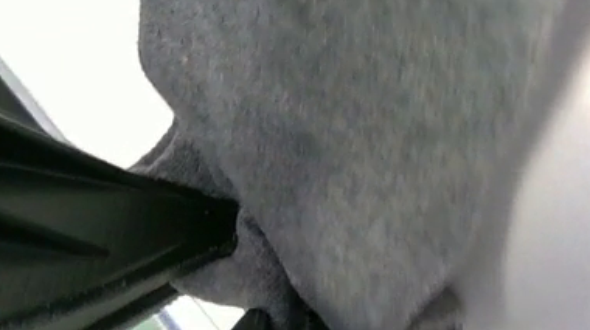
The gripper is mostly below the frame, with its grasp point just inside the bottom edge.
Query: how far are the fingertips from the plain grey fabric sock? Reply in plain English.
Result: The gap from the gripper tips to the plain grey fabric sock is around 0.078m.
